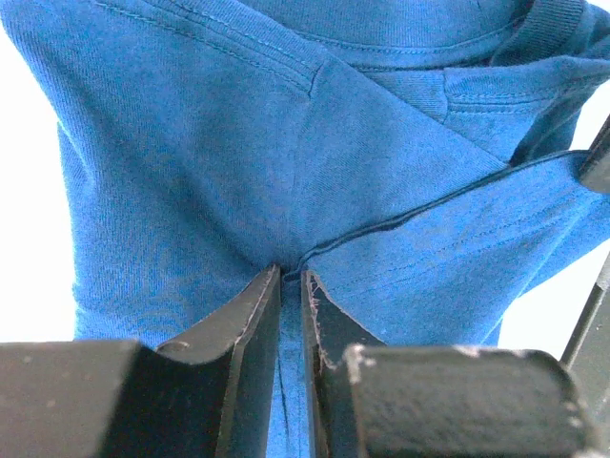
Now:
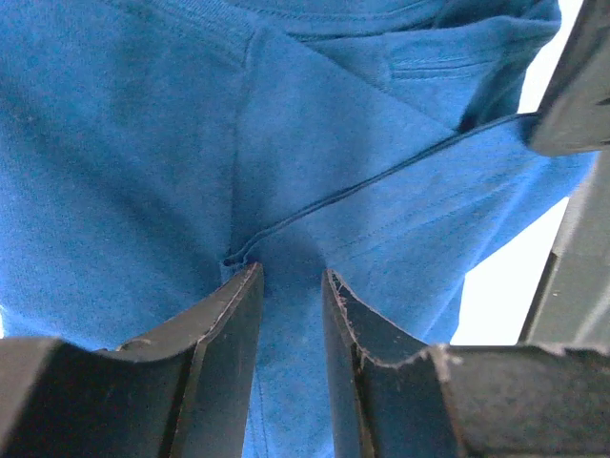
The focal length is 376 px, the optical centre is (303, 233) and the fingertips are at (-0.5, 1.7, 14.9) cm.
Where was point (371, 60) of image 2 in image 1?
[429, 93]
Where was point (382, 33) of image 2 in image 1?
[442, 68]
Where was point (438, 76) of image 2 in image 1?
[495, 111]
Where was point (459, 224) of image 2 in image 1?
[507, 255]
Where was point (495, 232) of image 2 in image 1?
[542, 264]
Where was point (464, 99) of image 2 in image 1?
[519, 134]
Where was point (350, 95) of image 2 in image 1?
[406, 126]
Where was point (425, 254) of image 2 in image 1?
[471, 282]
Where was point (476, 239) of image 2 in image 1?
[522, 270]
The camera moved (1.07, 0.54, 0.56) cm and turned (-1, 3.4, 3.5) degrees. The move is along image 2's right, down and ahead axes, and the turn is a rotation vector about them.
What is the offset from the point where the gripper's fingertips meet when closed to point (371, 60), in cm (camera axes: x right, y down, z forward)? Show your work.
In image 1: (429, 93)
Lens distortion: small
With the camera's turn undone = (429, 93) rotated by (1, -3.4, -3.5) degrees = (397, 81)
Shift in x = 397 - 371 = 26 px
Pixels from centre = 397 - 303 = 94 px
Depth = (focal length * move right - pixels from centre * move ahead) / shift = (376 * 1.07 - 94 * 0.56) / 26 = (402.32 - 52.64) / 26 = 349.68 / 26 = 13.4 cm
Right of the camera = (x - centre x) * depth / focal length = (371 - 303) * 13.4 / 376 = 2.4 cm
Down from the camera = (y - centre y) * depth / focal length = (60 - 233) * 13.4 / 376 = -6.2 cm
From the fingertips = (right, down, depth) - fingertips = (2.4, -6.2, 13.4) - (-0.5, 1.7, 14.9) = (2.9, -7.9, -1.5) cm
Is that point where the fingertips would close? no
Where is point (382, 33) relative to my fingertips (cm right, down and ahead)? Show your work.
In image 1: (442, 68)
Lens distortion: small
With the camera's turn undone = (442, 68) rotated by (1, -3.4, -3.5) degrees = (408, 56)
Shift in x = 408 - 382 = 26 px
Pixels from centre = 408 - 303 = 105 px
Depth = (focal length * move right - pixels from centre * move ahead) / shift = (376 * 1.07 - 105 * 0.56) / 26 = (402.32 - 58.8) / 26 = 343.52 / 26 = 13.2 cm
Right of the camera = (x - centre x) * depth / focal length = (382 - 303) * 13.2 / 376 = 2.8 cm
Down from the camera = (y - centre y) * depth / focal length = (33 - 233) * 13.2 / 376 = -7.0 cm
From the fingertips = (right, down, depth) - fingertips = (2.8, -7.0, 13.2) - (-0.5, 1.7, 14.9) = (3.3, -8.7, -1.7) cm
Is that point where the fingertips would close? no
